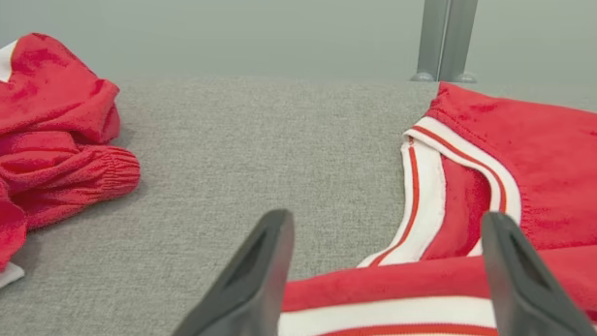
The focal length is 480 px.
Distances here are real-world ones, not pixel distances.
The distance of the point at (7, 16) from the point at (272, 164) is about 60.8 centimeters.
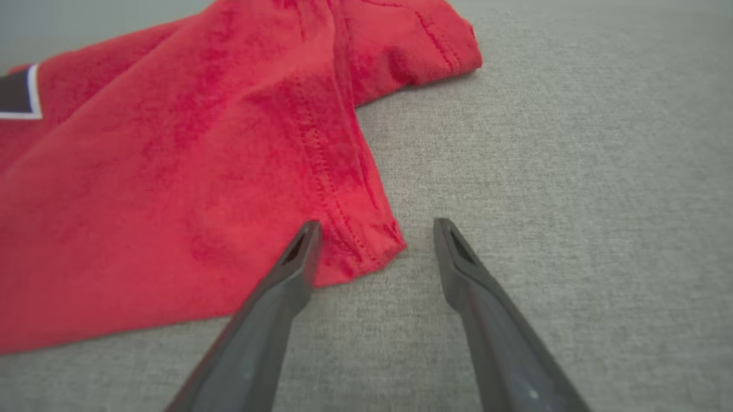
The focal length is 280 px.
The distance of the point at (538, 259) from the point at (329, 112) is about 9.3 centimeters.
